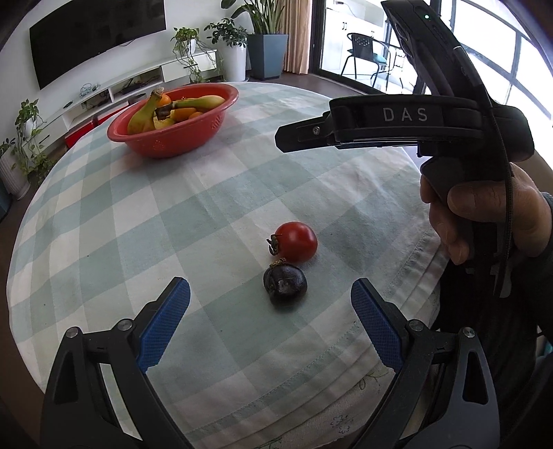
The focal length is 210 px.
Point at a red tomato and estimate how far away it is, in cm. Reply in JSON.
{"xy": [296, 241], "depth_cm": 14.4}
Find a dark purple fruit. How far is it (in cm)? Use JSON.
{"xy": [284, 288], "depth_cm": 12.4}
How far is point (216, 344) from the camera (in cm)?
11.9
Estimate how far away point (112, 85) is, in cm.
113.6
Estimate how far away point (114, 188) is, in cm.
21.5
